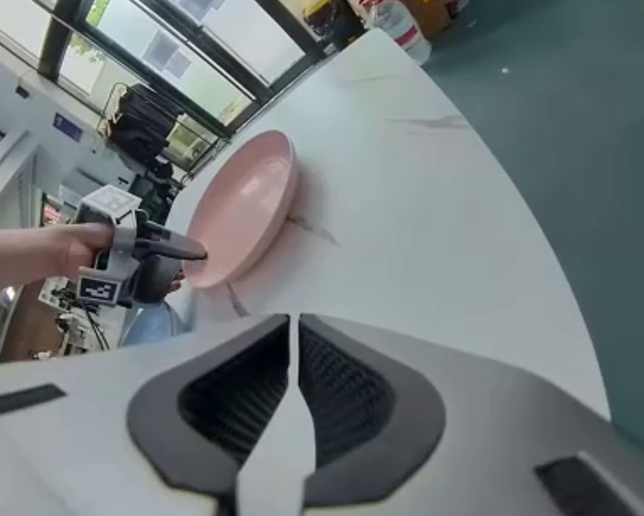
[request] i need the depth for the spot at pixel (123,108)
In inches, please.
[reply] 77 inches
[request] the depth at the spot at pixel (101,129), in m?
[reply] 2.28 metres
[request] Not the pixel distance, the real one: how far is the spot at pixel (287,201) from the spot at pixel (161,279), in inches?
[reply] 9 inches
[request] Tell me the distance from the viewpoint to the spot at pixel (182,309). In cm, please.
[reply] 39 centimetres
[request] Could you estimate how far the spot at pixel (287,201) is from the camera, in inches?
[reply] 11 inches
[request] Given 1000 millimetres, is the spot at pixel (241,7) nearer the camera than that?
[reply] no
